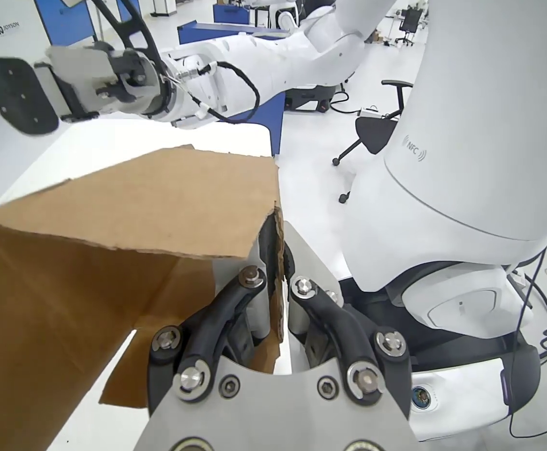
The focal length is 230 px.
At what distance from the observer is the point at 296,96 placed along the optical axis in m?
2.34

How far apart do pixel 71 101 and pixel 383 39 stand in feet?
23.09

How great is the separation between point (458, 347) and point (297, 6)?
2.73 meters

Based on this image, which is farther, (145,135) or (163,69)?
(145,135)

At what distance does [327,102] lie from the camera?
8.101 ft

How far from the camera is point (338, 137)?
2.18 meters

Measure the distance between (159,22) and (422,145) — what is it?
7.01 metres

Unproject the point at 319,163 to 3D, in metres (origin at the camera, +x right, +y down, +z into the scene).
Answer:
(0.369, -0.496, 1.858)

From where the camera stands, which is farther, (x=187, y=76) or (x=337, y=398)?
(x=187, y=76)

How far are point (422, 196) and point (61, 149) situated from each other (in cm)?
80.6

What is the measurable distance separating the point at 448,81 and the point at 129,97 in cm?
28.8

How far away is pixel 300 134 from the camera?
2.16 metres

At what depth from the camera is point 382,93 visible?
314.3 cm

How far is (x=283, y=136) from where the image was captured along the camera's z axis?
211.1 cm

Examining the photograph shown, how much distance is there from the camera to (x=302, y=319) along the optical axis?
0.277ft

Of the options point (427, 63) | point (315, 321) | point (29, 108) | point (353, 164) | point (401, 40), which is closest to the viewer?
point (315, 321)

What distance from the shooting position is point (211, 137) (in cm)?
66.8

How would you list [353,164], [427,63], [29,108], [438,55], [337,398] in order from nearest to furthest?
1. [337,398]
2. [29,108]
3. [438,55]
4. [427,63]
5. [353,164]

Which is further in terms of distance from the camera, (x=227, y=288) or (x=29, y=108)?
(x=29, y=108)

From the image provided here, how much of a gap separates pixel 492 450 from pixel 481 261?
1.13 meters

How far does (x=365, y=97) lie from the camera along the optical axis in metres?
2.98

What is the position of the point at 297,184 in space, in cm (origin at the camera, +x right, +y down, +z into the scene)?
(17.5, -29.2, 165.7)

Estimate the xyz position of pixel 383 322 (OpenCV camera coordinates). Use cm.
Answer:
(36.2, 31.9, 74.8)
